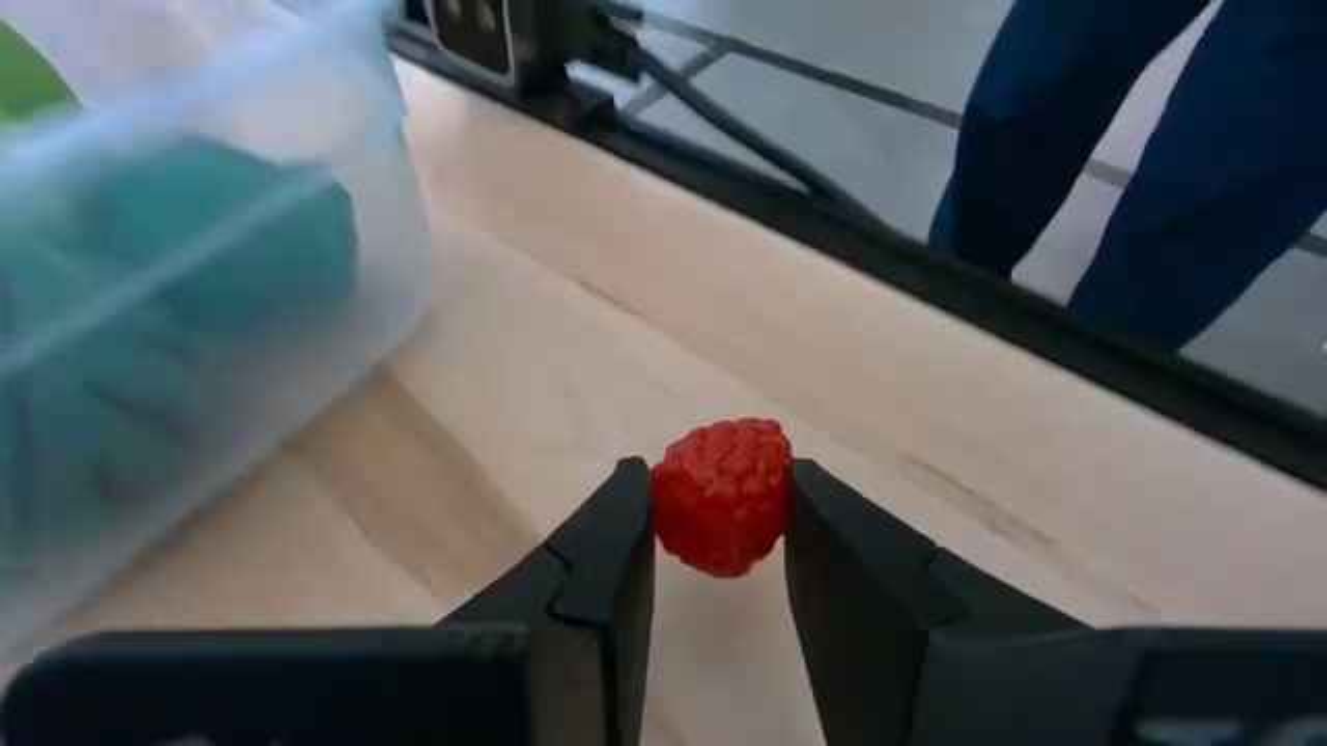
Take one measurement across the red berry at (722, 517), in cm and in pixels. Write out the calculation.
Actual size: about 2.3 cm
Edge pixels: (722, 421), (722, 577)
Size in the image = 577 - 421 = 156 px
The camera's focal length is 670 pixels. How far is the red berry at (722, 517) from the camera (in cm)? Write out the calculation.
Distance from the camera = focal length * actual size / size in the image = 670 * 2.3 / 156 = 9.9 cm
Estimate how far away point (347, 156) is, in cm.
12.6
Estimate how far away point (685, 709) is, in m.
0.120
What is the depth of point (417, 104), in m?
0.249
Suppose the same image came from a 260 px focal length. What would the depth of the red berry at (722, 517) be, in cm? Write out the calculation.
Distance from the camera = focal length * actual size / size in the image = 260 * 2.3 / 156 = 3.8 cm
